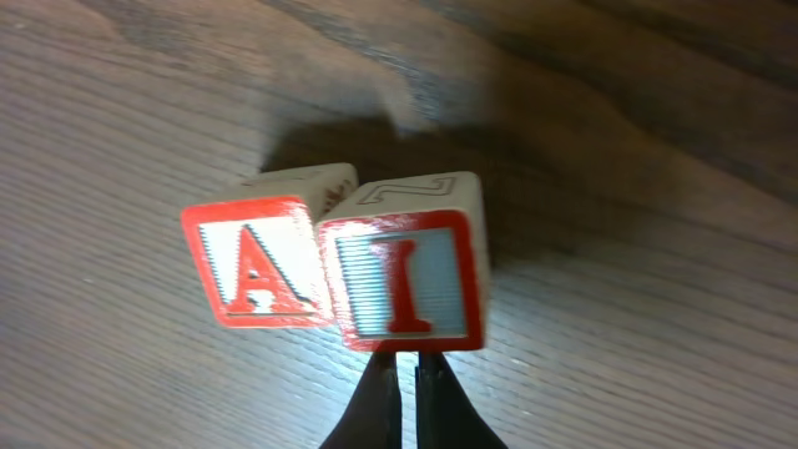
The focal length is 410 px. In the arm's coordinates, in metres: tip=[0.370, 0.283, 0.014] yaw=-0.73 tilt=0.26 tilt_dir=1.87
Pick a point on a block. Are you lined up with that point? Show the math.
Block: pixel (247, 228)
Going straight down, the gripper lands at: (412, 323)
Offset right in the picture: about -0.028 m
Offset up in the picture: about 0.036 m
Picture right, in the arm's axes = (cos(yaw), sin(yaw)) = (cos(-0.73), sin(-0.73)) = (0.745, -0.667)
Picture up, in the arm's axes = (-sin(yaw), cos(yaw)) = (0.667, 0.745)
Move = offset right * picture right + offset up * picture up = -0.028 * (0.745, -0.667) + 0.036 * (0.667, 0.745) = (0.003, 0.045) m
Goal = tip + move = (0.370, 0.283) + (0.003, 0.045) = (0.373, 0.328) m
Length of the move = sqrt(0.003^2 + 0.045^2) = 0.045 m
Lined up (within 0.02 m)? 0.045 >= 0.02, so no
